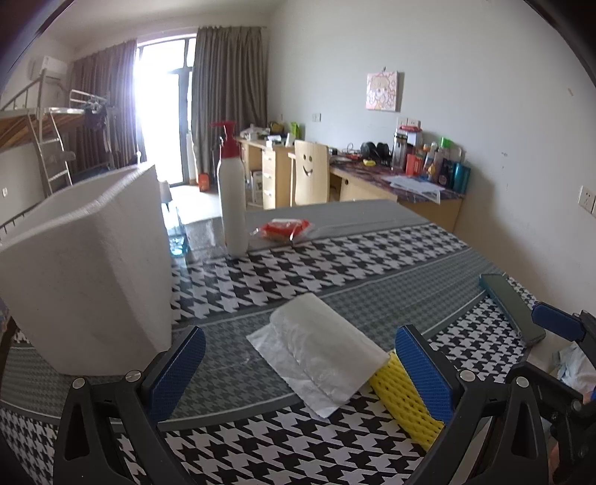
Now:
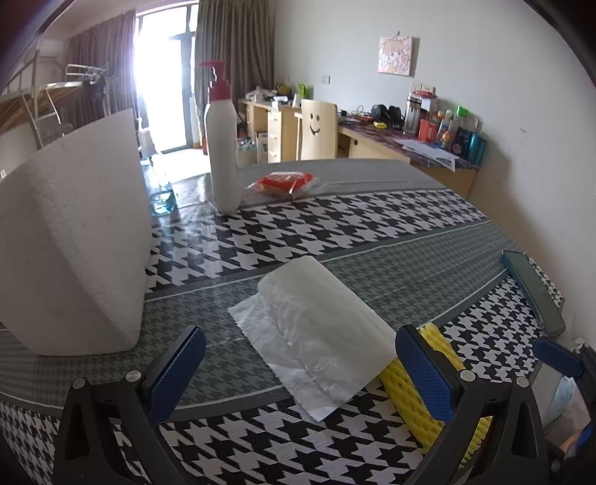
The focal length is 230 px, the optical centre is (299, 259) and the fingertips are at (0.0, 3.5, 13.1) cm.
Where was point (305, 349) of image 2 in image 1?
[310, 364]
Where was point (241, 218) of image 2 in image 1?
[249, 261]
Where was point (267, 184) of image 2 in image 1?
[270, 231]
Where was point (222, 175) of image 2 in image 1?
[233, 224]
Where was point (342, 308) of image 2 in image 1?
[337, 331]
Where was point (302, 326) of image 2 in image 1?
[307, 347]
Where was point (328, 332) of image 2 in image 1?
[327, 350]
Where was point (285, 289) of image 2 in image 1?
[292, 319]
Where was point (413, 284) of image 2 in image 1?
[397, 311]
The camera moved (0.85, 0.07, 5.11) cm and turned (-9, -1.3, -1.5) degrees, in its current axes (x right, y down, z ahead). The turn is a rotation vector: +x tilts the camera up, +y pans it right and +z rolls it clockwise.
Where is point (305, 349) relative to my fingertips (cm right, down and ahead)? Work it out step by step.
In image 1: (310, 364)
Lens distortion: too large to triangulate
Depth ≈ 14.9 cm
Right of the camera ≈ 0.4 cm
Down from the camera ≈ 6.2 cm
Offset = (right, down, depth) - fingertips = (0.4, 6.2, 14.9) - (0.0, 3.5, 13.1) = (0.4, 2.7, 1.8) cm
Between the fingers? no
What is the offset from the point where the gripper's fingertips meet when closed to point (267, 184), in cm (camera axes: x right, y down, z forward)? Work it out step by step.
In image 1: (270, 231)
Lens distortion: small
With the camera's turn undone = (270, 231) rotated by (9, 1.3, 1.5) degrees = (276, 193)
Shift in x = 276 - 267 = 9 px, too small to triangulate
Depth ≈ 32.1 cm
Right of the camera ≈ -4.8 cm
Down from the camera ≈ -10.9 cm
Offset = (right, down, depth) - fingertips = (-4.8, -10.9, 32.1) - (0.0, 3.5, 13.1) = (-4.8, -14.4, 19.0) cm
Between the fingers? no
